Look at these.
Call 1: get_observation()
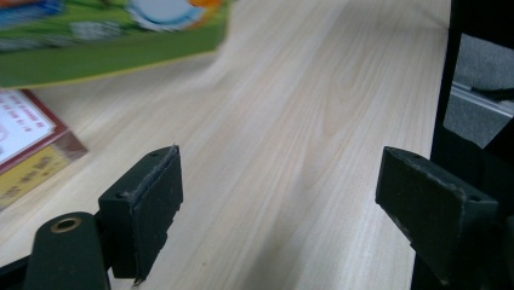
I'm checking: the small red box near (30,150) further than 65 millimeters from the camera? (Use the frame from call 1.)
Yep.
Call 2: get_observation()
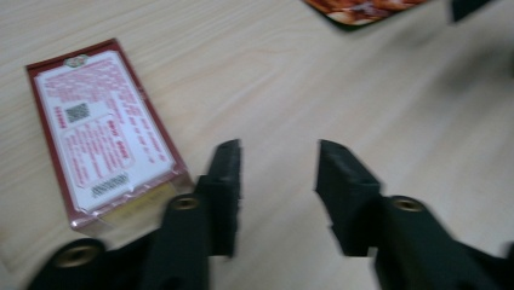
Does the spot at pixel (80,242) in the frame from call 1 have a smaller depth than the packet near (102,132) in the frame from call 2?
Yep.
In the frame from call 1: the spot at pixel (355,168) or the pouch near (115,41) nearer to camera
The pouch near (115,41).
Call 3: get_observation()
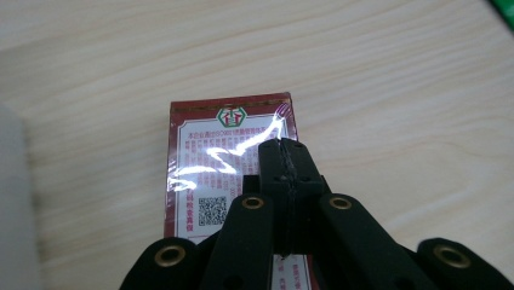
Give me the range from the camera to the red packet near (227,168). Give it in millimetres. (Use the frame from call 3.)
Approximately 103 millimeters.
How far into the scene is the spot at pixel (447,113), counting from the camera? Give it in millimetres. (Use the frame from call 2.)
Approximately 193 millimeters.
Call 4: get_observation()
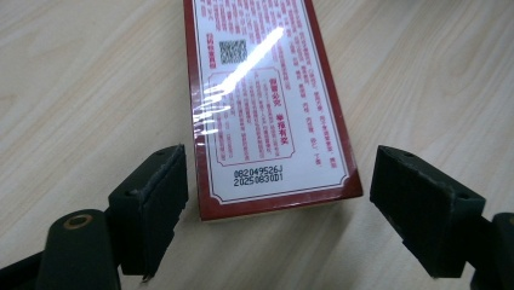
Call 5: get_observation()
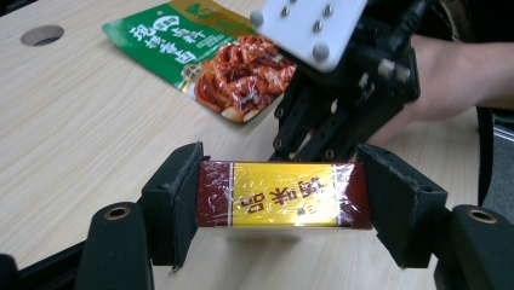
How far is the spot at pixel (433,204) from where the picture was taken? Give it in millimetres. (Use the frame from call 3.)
Approximately 130 millimeters.
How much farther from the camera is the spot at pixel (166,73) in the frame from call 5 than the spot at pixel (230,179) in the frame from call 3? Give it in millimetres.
198 millimeters.
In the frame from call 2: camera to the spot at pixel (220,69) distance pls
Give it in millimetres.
Approximately 207 millimeters.
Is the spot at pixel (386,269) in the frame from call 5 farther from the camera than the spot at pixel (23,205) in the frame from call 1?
Yep.
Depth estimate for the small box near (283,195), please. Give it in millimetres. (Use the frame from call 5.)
Approximately 78 millimeters.
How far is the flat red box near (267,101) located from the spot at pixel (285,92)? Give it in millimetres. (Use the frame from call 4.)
Approximately 9 millimeters.
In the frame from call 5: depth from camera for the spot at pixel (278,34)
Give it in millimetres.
Approximately 120 millimeters.
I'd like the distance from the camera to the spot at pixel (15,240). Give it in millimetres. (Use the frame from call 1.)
Approximately 130 millimeters.
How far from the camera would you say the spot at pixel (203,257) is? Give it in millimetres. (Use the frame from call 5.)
Approximately 188 millimeters.
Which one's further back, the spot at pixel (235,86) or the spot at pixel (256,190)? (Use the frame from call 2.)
The spot at pixel (235,86).
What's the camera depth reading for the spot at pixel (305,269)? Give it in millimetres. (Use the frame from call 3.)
Approximately 81 millimeters.
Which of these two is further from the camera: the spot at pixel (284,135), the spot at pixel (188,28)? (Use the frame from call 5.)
The spot at pixel (188,28).
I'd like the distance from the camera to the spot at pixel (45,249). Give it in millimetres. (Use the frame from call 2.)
Approximately 138 millimeters.
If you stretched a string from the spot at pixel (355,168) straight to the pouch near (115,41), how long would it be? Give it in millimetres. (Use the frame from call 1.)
Approximately 161 millimeters.
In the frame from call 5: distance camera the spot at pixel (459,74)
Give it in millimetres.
Approximately 180 millimeters.
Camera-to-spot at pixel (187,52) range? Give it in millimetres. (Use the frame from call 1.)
Approximately 173 millimeters.
